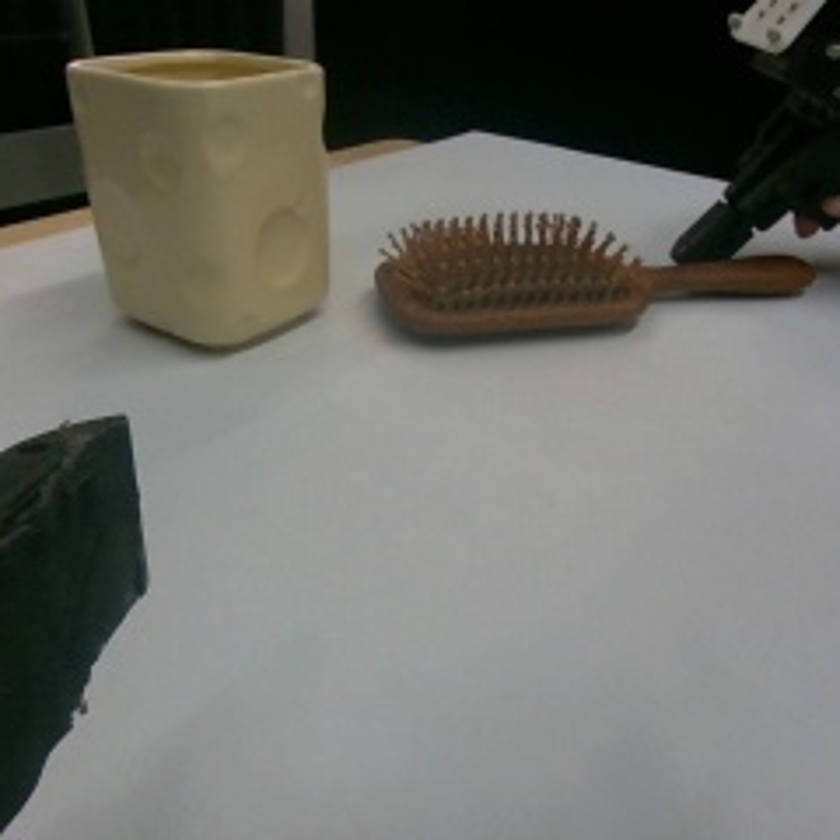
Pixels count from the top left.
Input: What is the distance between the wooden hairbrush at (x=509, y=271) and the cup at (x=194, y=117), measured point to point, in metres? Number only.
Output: 0.147
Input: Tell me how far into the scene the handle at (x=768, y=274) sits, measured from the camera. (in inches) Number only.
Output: 16.1
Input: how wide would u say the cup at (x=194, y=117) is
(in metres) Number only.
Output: 0.100
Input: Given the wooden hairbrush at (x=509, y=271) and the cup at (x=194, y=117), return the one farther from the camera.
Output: wooden hairbrush
